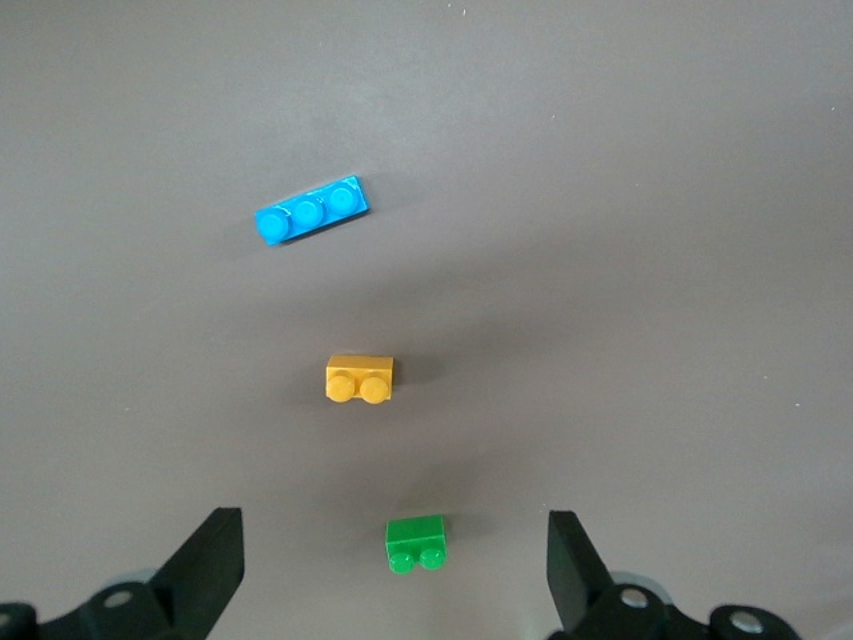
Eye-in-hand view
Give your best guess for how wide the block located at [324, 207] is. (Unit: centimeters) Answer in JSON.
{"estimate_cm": 3.2}
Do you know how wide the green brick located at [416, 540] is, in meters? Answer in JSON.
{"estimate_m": 0.061}
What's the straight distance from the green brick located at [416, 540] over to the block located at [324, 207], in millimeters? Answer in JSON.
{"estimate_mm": 350}
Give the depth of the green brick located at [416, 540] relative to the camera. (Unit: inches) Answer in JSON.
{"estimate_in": 21.3}
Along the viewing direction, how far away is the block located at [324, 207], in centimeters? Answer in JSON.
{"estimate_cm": 44.3}
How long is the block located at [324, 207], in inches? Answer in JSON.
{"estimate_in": 3.7}
